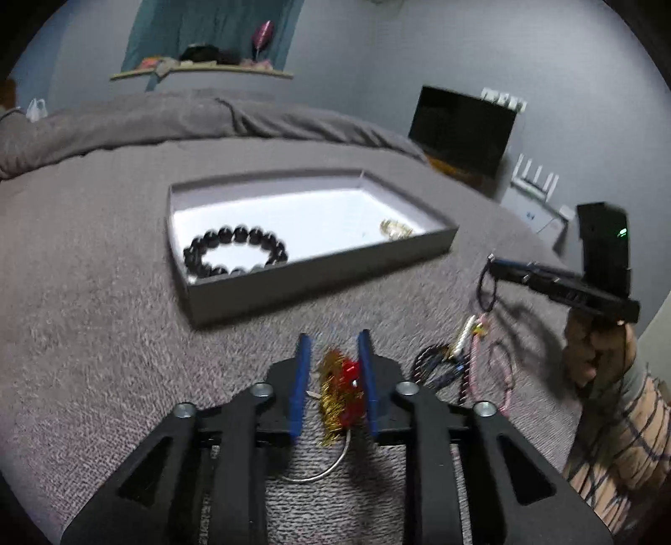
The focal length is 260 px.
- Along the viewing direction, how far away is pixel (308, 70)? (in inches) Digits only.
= 71.7
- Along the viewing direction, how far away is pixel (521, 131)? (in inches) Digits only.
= 41.3
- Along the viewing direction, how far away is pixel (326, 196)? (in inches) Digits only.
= 14.0
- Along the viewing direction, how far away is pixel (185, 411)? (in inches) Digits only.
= 2.4
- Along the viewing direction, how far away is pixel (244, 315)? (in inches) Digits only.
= 6.3
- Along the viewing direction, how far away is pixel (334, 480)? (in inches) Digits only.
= 3.6
